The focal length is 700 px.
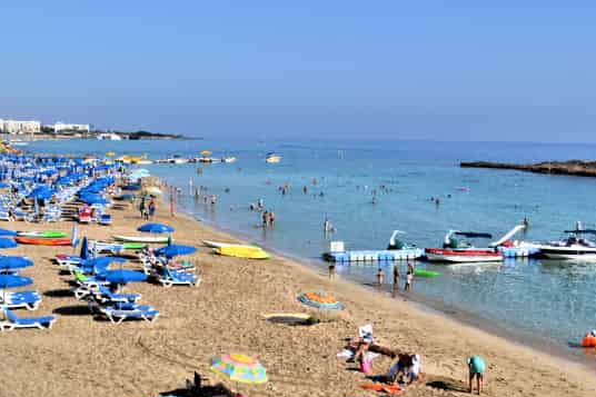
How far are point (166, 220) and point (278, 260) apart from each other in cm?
1389

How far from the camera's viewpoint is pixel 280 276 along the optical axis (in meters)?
28.7

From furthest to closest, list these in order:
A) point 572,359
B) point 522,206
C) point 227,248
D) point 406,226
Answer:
point 522,206, point 406,226, point 227,248, point 572,359

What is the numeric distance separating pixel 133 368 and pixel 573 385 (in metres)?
10.2

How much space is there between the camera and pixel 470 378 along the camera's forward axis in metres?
15.4

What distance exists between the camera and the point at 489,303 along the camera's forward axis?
26569 millimetres

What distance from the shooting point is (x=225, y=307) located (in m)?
22.0

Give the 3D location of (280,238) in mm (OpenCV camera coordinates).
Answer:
(-956, 2393, 41925)

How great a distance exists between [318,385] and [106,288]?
805 centimetres

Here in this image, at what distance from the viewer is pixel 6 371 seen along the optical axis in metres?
14.8

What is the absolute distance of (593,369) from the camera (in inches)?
713

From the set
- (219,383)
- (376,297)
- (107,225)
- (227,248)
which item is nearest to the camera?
(219,383)

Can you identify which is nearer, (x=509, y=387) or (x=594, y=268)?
(x=509, y=387)

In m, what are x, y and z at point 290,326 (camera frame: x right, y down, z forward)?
(-0.18, 3.69, 20.31)

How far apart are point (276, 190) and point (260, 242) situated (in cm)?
3392

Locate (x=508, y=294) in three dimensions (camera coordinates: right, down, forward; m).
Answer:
(8.68, 3.95, 28.20)

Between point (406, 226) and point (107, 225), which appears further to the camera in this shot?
point (406, 226)

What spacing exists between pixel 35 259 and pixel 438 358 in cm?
1660

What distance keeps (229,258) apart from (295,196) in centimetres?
3683

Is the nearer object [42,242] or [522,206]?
[42,242]

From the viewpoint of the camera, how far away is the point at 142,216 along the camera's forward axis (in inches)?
1772

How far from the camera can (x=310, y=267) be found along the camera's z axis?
32.9 metres

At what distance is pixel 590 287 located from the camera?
97.6 ft
